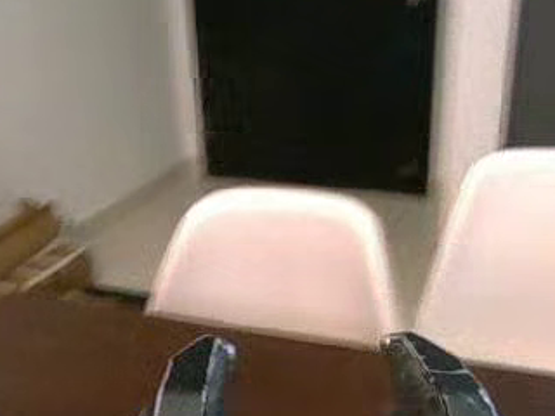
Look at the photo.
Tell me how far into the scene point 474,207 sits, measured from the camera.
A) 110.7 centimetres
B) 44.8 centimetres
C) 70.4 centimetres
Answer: A) 110.7 centimetres
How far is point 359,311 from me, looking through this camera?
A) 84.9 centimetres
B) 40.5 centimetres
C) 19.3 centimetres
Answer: A) 84.9 centimetres
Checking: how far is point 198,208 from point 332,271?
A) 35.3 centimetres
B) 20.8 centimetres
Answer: B) 20.8 centimetres
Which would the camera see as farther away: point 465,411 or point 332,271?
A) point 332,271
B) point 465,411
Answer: A) point 332,271
